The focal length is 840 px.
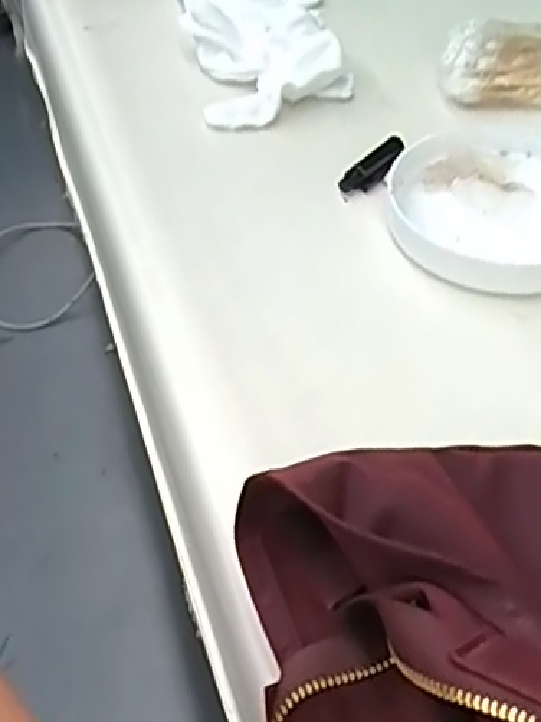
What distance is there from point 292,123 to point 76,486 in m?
0.880

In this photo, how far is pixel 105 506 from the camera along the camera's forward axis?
1.174 meters

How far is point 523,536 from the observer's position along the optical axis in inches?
9.69

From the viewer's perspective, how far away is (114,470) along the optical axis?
1202mm

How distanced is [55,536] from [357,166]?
912 mm

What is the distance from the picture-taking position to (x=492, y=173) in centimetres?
43.8

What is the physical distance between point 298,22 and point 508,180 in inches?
6.66

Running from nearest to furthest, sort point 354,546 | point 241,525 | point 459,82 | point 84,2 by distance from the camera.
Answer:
point 354,546
point 241,525
point 459,82
point 84,2

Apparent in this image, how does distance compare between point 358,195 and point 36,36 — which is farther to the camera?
point 36,36

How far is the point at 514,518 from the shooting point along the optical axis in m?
0.252

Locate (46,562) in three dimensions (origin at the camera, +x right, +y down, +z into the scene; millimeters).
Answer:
(-314, 283, 1183)

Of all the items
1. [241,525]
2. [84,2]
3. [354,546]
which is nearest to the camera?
[354,546]

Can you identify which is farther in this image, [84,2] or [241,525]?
[84,2]

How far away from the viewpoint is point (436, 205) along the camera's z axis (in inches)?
16.84

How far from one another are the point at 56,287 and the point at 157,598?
614 millimetres

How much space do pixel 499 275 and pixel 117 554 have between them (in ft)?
2.890

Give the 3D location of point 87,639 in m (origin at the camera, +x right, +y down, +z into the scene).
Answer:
(-0.239, 0.362, 1.099)

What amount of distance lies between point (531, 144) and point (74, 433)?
99.2 centimetres

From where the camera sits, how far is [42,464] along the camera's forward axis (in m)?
1.334

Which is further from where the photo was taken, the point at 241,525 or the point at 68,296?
the point at 68,296

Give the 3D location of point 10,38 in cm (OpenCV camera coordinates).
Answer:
(-60.5, -75.1, 194.0)

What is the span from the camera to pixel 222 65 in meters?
0.529

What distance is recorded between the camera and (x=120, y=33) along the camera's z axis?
1.909 ft
